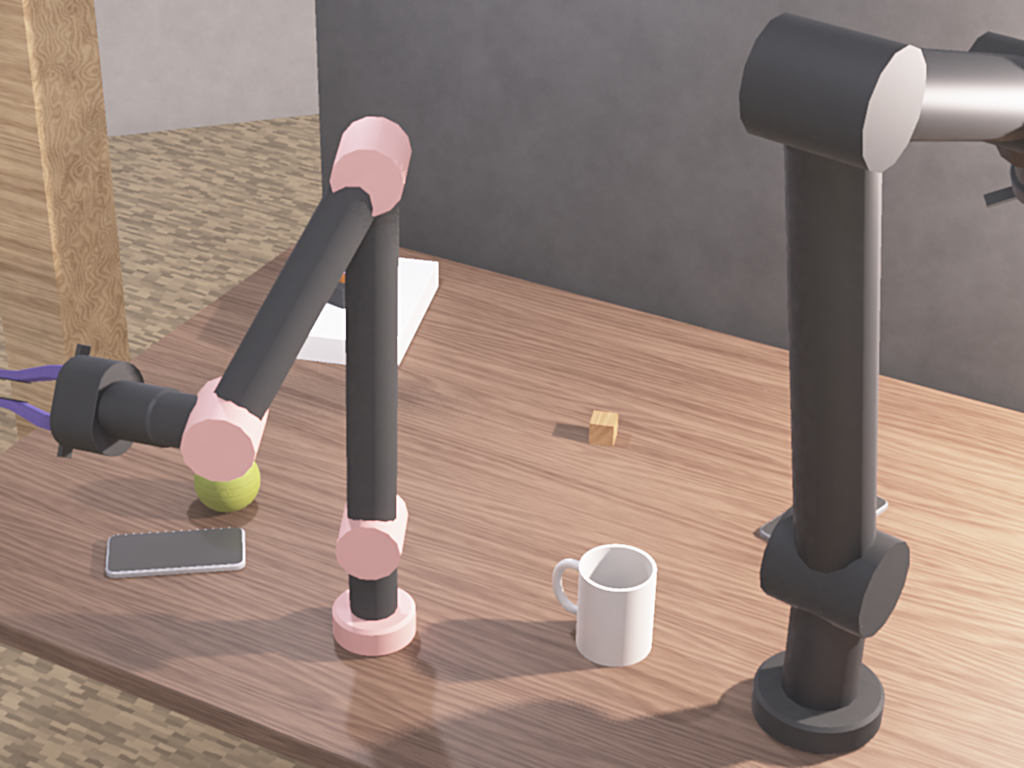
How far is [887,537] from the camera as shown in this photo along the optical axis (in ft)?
5.920

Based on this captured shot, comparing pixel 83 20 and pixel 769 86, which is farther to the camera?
pixel 83 20

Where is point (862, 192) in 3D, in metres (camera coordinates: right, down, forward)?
(0.277, -0.151, 1.505)

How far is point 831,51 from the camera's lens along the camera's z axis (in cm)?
144.0

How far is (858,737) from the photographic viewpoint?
1.875 meters

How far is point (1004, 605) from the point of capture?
2.089 m

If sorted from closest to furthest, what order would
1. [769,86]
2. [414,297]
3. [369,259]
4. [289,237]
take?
[769,86] < [369,259] < [414,297] < [289,237]

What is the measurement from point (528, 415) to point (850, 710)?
670 mm

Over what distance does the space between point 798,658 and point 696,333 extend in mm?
799

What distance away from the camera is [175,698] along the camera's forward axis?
76.66 inches

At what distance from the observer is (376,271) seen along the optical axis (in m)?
1.776

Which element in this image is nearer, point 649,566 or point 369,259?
point 369,259

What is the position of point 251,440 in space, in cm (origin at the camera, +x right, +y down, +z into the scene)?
(-22.9, 5.0, 167.7)

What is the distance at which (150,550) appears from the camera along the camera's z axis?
2134 mm

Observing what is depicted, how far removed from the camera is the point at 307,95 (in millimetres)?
5481

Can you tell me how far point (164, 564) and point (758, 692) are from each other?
0.673 metres

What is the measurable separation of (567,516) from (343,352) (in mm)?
441
